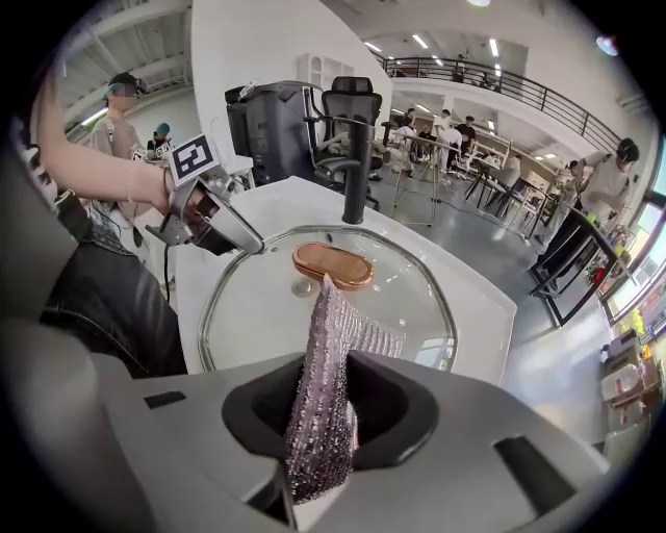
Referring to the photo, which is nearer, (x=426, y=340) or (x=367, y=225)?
(x=426, y=340)

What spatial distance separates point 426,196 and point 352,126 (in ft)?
6.845

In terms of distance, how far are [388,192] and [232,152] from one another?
167.5 centimetres

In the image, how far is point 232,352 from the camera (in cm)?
14.4

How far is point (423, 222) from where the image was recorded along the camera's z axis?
1314 mm

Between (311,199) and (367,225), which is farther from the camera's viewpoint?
(311,199)

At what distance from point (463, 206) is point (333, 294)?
8.280 feet

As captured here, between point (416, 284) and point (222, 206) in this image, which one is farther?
point (416, 284)

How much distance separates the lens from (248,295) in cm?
19.2

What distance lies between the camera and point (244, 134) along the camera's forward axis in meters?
1.130

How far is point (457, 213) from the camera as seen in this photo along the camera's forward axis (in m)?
1.522

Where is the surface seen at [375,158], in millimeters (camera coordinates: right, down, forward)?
(293, -814, 994)

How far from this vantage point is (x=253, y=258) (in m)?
0.230

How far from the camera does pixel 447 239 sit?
114.9 centimetres

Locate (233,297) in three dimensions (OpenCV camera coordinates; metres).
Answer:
(-0.134, 0.037, 0.184)

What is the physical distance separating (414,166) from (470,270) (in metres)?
2.880

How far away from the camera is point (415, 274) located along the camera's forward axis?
22.3 centimetres

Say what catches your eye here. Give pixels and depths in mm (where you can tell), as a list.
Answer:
- knob (303, 287)
- lid (271, 312): 183 mm
- silvery scrub cloth (327, 386)
